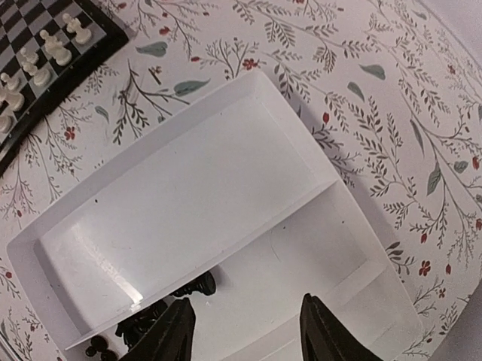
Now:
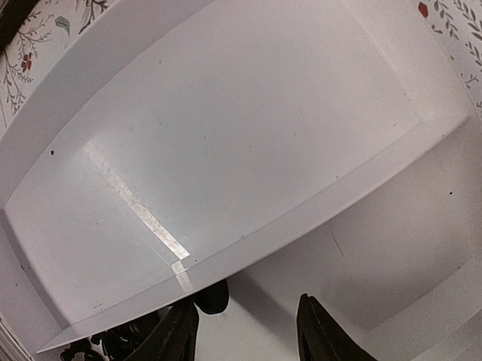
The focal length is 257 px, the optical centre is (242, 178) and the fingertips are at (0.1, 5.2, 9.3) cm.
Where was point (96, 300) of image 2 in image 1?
[118, 305]
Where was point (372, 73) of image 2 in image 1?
[290, 161]
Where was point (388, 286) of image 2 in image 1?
[314, 277]
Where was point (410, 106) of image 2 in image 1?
[311, 177]
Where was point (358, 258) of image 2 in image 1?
[289, 260]
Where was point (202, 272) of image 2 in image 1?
[197, 271]
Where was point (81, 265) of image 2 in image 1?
[110, 279]
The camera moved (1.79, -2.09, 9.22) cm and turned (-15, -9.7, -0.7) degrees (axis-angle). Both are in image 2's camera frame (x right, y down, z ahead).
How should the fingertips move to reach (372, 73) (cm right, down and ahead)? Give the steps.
In image 1: (290, 161)
Lens distortion: too large to triangulate
Depth by eye ≈ 9.3 cm
Right of the camera ≈ 5.5 cm
Down from the camera ≈ -4.5 cm
Offset = (right, down, depth) - fingertips = (5.5, -4.5, 9.3) - (0.1, 5.2, 9.3) = (5.4, -9.7, 0.0) cm
Would closing now pinch that exact spot? no
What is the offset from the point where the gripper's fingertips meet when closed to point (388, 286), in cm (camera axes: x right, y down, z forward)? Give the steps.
In image 1: (314, 277)
Lens distortion: too large to triangulate
Depth by eye ≈ 10.2 cm
Right of the camera ≈ 7.0 cm
Down from the camera ≈ 5.2 cm
Offset = (right, down, depth) - fingertips = (7.0, 5.2, 10.2) - (0.1, 5.2, 9.3) = (6.9, 0.0, 0.9) cm
Would closing now pinch that exact spot? no
